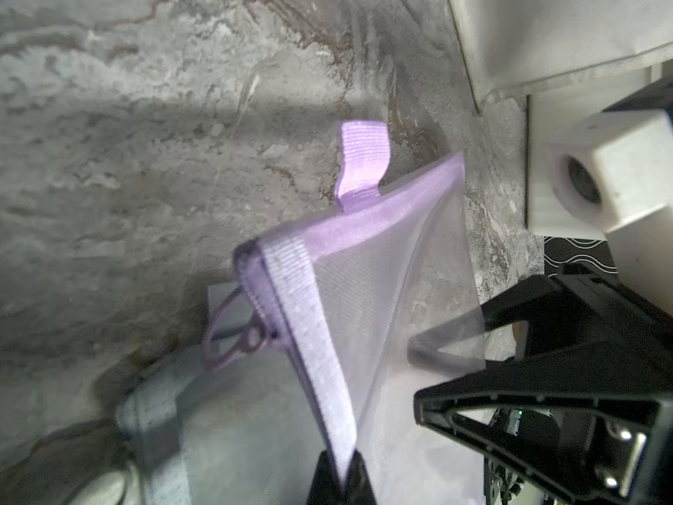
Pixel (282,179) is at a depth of 12.2 centimetres.
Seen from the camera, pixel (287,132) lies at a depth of 12.0 centimetres.
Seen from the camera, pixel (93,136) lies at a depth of 8.0 centimetres.
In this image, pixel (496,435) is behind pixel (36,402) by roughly 5.9 centimetres.
